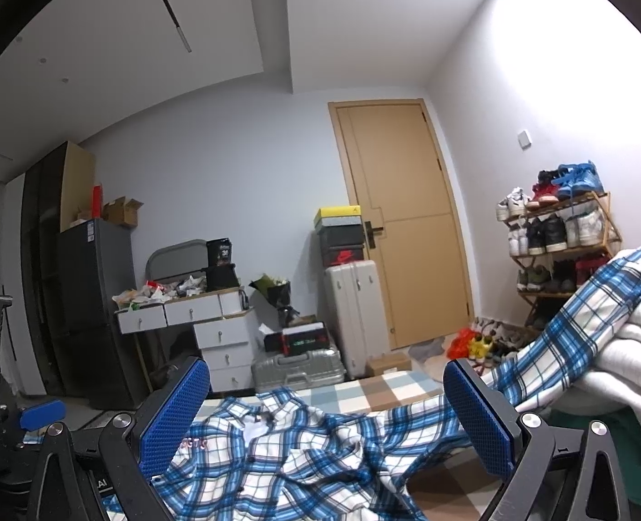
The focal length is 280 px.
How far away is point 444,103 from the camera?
190.7 cm

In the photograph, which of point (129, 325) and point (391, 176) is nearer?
point (129, 325)

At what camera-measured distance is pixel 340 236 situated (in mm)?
1625

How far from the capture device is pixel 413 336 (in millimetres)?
1998

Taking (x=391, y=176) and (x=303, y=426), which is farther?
(x=391, y=176)

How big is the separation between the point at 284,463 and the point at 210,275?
1380 mm

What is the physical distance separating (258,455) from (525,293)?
4.553ft

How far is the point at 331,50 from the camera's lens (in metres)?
1.559

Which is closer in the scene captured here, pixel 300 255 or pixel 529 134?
pixel 529 134

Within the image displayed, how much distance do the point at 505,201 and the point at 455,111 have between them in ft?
3.383

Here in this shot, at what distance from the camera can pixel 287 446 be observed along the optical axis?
0.369 m

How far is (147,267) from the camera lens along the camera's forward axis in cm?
182.8

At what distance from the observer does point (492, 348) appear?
129.3 centimetres

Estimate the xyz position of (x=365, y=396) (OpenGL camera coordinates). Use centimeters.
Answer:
(9.5, -29.0, -54.8)

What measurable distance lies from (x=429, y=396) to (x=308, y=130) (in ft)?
6.645

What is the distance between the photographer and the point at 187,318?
1.470 m

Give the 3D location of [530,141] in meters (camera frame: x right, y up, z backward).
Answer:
(1.147, 0.682, -1.134)
